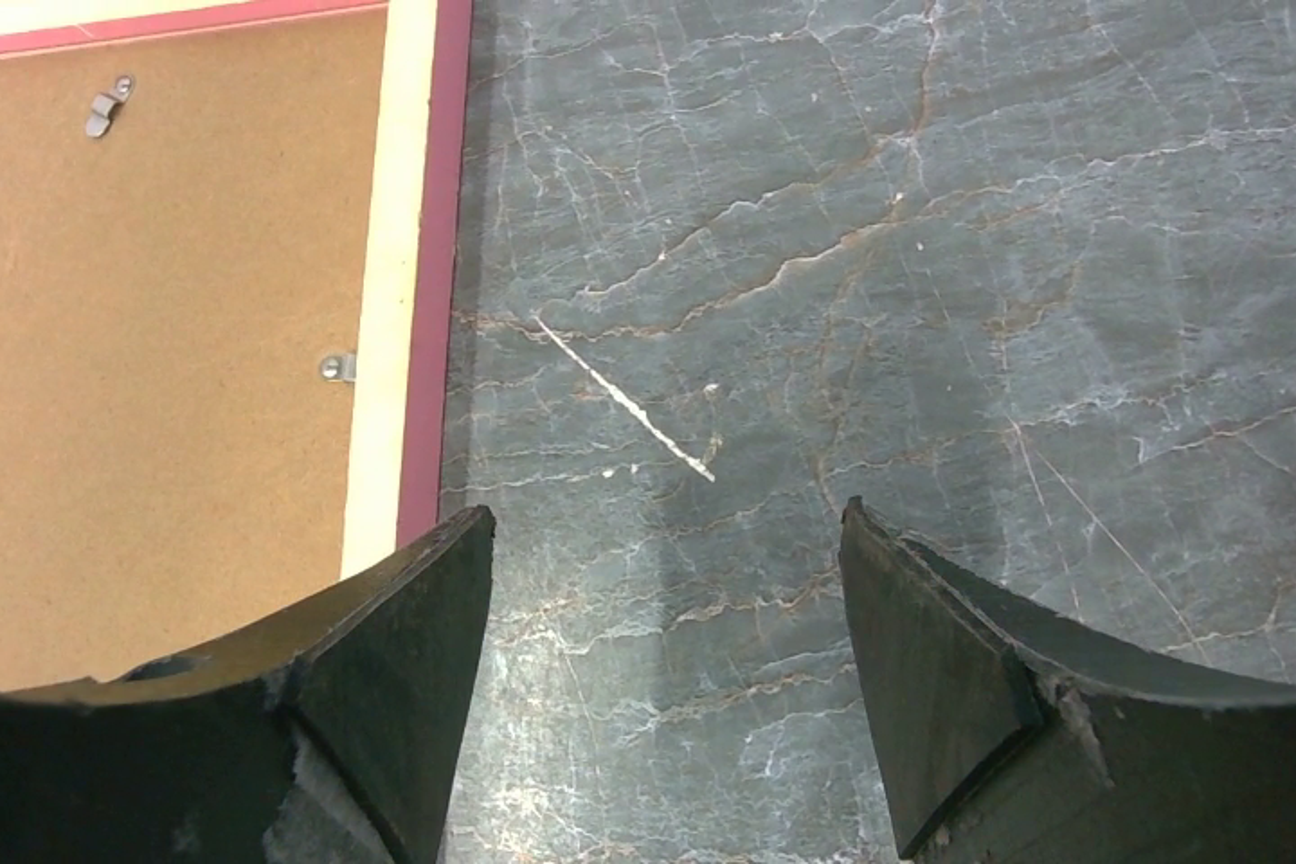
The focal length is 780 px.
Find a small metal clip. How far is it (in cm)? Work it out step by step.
Pixel: (107, 103)
Opposite edges: (88, 133), (125, 76)
Span in pixels = √((125 − 88)² + (133 − 76)²) = 68 px
True span ≈ 2.3 cm
Distance from the camera = focal length × true span ÷ span in pixels = 780 × 2.3 ÷ 68 = 26.4 cm
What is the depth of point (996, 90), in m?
0.200
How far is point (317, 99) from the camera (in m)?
0.242
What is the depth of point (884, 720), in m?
0.117
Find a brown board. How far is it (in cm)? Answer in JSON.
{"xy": [139, 260], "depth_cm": 24.6}
